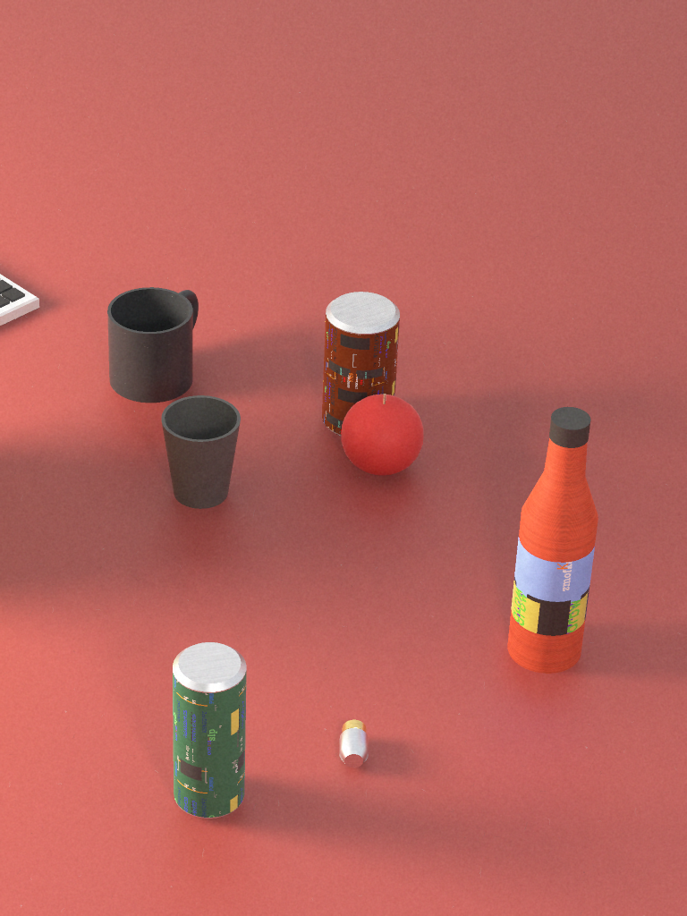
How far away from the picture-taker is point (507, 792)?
5.842ft

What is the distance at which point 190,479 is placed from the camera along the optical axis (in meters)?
2.024

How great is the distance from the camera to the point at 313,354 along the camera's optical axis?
224.5 centimetres

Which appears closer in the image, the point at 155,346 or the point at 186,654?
the point at 186,654

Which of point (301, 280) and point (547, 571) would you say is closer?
point (547, 571)

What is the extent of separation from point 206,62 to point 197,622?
0.992m

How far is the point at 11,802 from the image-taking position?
1753 mm

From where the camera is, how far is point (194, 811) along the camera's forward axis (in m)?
1.740

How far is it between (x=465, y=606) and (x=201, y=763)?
0.335m

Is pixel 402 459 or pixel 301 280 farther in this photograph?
pixel 301 280

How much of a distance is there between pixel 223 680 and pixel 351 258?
80.6 centimetres

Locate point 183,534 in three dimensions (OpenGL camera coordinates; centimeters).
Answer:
(-13.7, -6.6, -201.7)

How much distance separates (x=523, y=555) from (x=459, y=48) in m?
1.087

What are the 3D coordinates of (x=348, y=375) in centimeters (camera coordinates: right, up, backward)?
(0.4, 7.4, -209.2)

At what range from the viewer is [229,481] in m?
2.050

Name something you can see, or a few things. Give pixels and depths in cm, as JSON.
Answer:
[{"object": "plug", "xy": [353, 743], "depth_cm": 178.5}, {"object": "can", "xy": [209, 729], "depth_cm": 168.8}]

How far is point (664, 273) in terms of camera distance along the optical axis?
2.385 m

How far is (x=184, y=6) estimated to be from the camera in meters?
2.834
